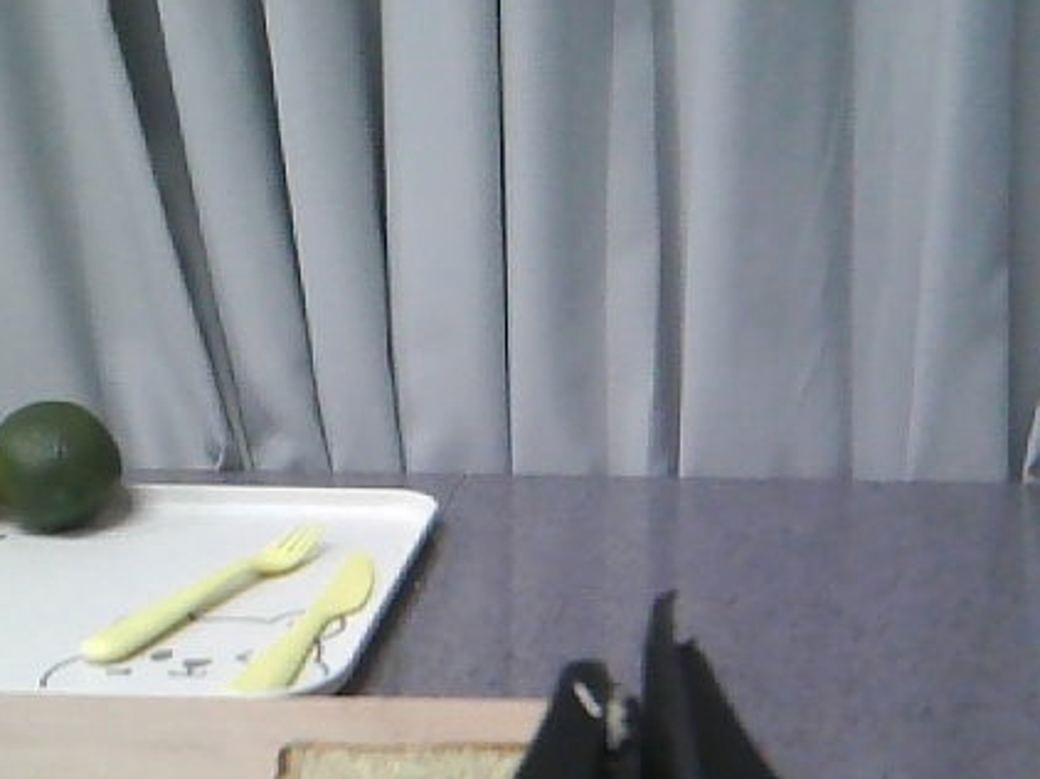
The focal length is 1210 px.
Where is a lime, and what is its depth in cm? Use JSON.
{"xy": [55, 452], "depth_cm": 65.4}
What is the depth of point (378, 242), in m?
0.789
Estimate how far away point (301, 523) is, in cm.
69.4
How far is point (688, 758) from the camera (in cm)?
9.1
